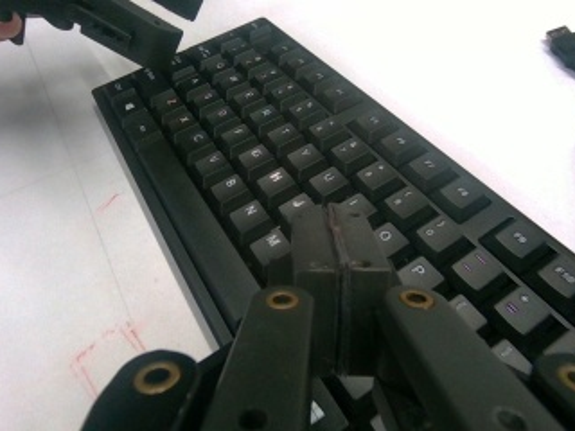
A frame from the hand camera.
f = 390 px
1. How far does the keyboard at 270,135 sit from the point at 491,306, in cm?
Estimated: 12.1 centimeters.
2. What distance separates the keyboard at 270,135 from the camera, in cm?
Around 19.2 centimeters.
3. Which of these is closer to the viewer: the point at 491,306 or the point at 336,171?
the point at 491,306
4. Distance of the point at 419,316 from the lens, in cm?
Somewhere near 6.6 centimeters.
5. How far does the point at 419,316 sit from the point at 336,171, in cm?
Somewhere around 11.4 centimeters.
